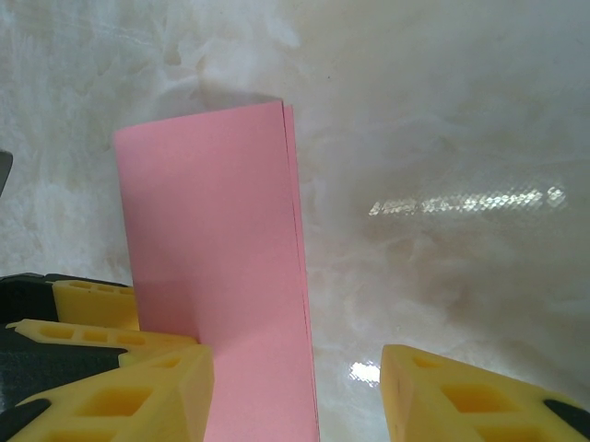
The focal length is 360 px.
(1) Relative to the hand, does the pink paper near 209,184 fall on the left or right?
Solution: left
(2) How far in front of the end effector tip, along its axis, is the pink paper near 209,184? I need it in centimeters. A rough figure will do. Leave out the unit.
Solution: 5
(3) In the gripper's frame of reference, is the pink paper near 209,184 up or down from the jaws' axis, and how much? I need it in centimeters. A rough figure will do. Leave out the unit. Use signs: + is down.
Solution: -3
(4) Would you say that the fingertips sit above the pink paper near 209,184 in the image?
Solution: no
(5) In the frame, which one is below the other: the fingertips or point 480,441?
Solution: point 480,441
